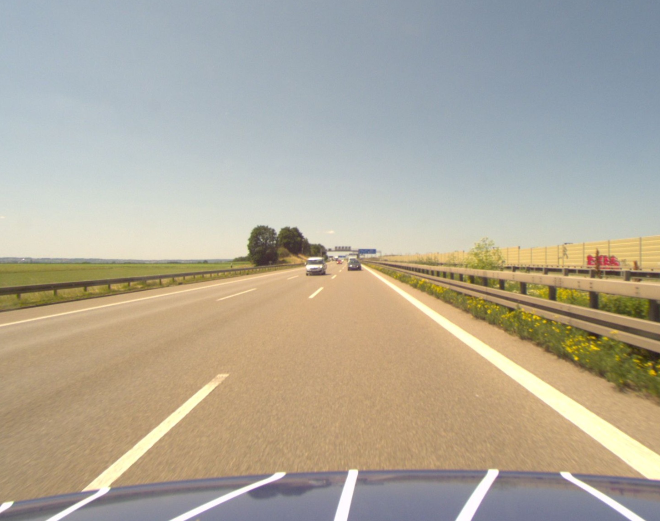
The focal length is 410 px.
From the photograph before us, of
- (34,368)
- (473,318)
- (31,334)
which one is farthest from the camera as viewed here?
(31,334)

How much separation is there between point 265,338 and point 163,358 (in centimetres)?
218

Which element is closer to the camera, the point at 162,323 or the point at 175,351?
the point at 175,351

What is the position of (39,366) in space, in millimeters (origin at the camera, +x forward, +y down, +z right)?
(7301, 1793, -4888)

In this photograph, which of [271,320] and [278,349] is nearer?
[278,349]

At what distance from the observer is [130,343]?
9007mm

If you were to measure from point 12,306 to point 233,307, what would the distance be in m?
8.26

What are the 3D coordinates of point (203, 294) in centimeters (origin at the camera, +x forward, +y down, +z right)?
(2129, 173, -632)

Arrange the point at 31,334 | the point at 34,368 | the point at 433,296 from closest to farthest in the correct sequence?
1. the point at 34,368
2. the point at 31,334
3. the point at 433,296

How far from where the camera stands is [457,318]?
35.2 feet

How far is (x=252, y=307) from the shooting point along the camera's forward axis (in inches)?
596

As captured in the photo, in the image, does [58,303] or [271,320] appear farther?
[58,303]

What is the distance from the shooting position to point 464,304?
11.1 m

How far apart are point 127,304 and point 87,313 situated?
2.64 m

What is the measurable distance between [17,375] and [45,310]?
11306 millimetres

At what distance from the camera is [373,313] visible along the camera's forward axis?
12304mm

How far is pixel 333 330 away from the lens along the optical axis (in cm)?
971

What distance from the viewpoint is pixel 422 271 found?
22643mm

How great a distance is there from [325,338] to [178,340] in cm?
322

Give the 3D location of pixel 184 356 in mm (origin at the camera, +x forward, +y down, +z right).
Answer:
(7611, 1729, -2591)

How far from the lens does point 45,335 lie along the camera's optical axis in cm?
1041

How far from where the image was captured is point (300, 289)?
23012 millimetres

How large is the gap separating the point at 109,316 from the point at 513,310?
40.0 ft
